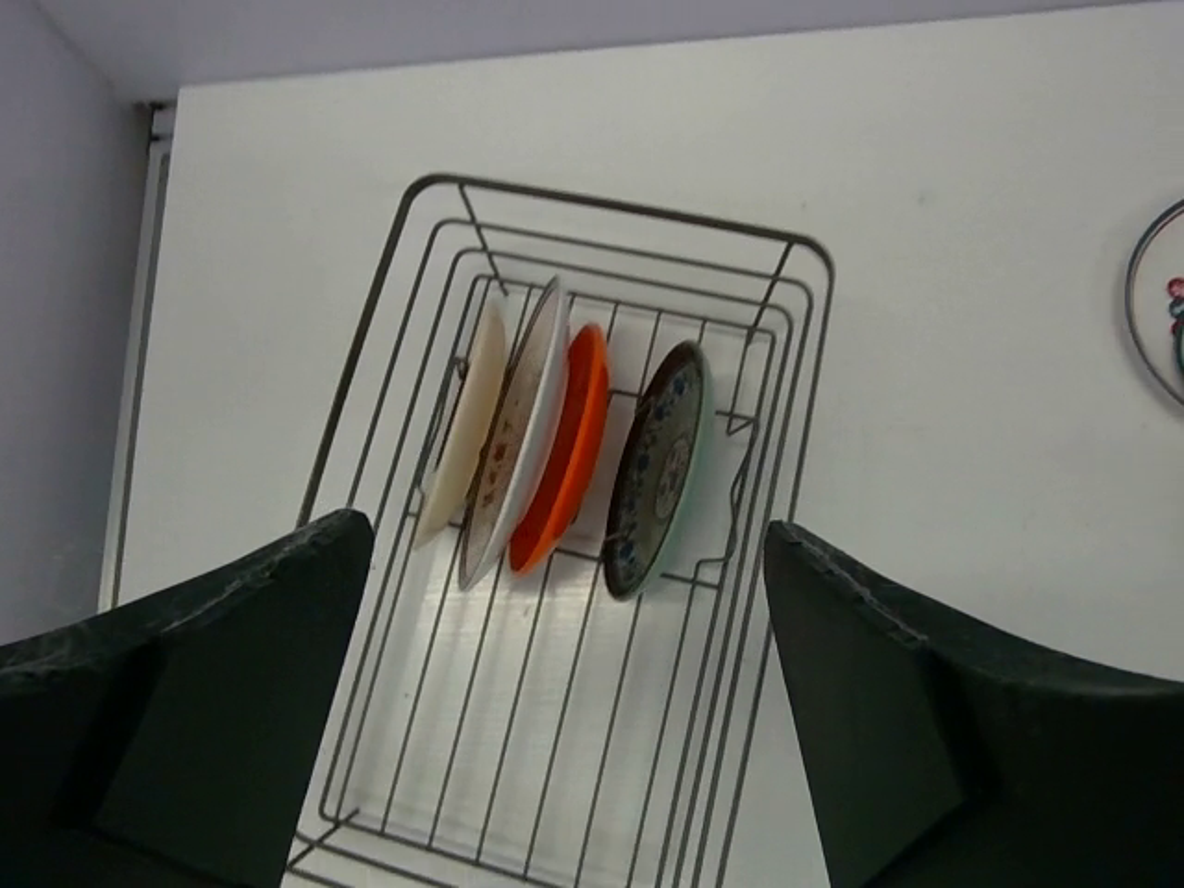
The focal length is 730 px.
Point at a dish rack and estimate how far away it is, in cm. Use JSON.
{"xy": [531, 729], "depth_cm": 45.5}
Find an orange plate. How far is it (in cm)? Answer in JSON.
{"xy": [568, 470], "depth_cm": 35.7}
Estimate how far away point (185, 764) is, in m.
0.09
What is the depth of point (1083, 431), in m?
0.46
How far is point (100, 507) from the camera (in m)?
0.55
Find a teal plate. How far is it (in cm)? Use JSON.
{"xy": [668, 443], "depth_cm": 43.4}
